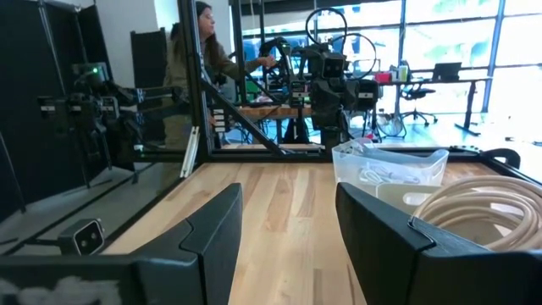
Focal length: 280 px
1. Pick the nearer of the point at (69, 257) and the point at (325, 196).
Pretty sure it's the point at (69, 257).
2. Pick the nearer of the point at (91, 37) and the point at (237, 211).
Pretty sure it's the point at (237, 211).
3. Pick the nearer of the point at (153, 114) and the point at (413, 91).
Pretty sure it's the point at (153, 114).
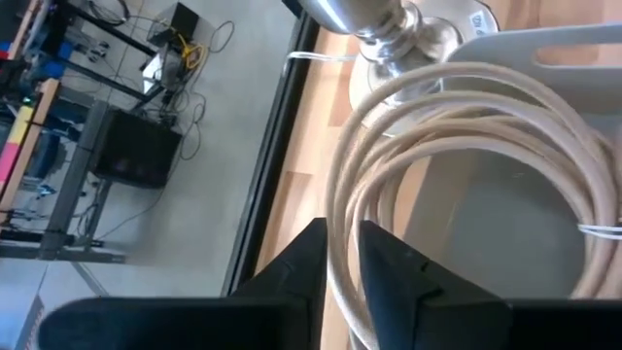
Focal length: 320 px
4. Pick the nearer of the point at (293, 279) and the point at (232, 27).
Pretty sure it's the point at (293, 279).
5. Pick the nearer of the point at (552, 227) and the point at (156, 175).
Pretty sure it's the point at (552, 227).
6. Pick the nearer of the point at (202, 285) and the point at (125, 223).
Pretty sure it's the point at (202, 285).
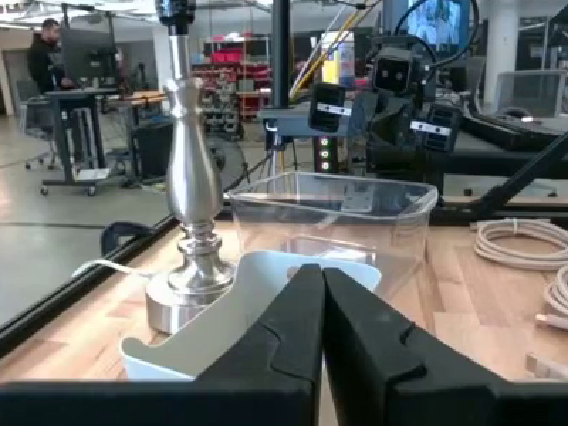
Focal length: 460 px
7. Pick the nearer of the point at (217, 67) and the point at (77, 328).
Pretty sure it's the point at (77, 328).
8. Pick the nearer of the point at (185, 250) and the point at (477, 169).
Pretty sure it's the point at (185, 250).
9. Pick the nearer of the point at (250, 236) and the point at (146, 117).
Pretty sure it's the point at (250, 236).
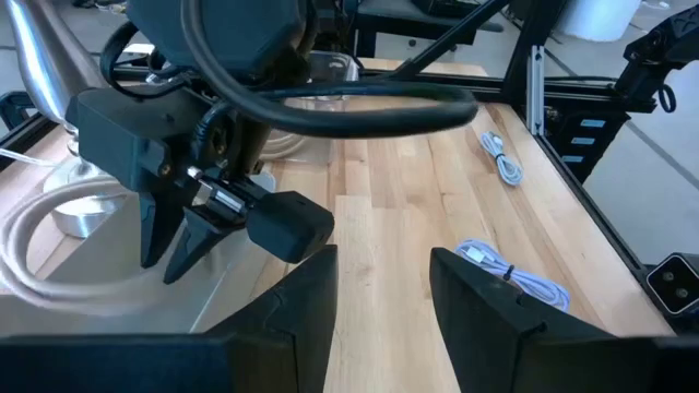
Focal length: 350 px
10. Pick the nearer of the point at (333, 157) and the point at (284, 257).
Pretty sure it's the point at (284, 257).
11. Pick the nearer of the point at (286, 221) and the point at (233, 21).
Pretty sure it's the point at (233, 21).
12. Pick the nearer of the point at (389, 328) and the point at (492, 156).
Pretty sure it's the point at (389, 328).
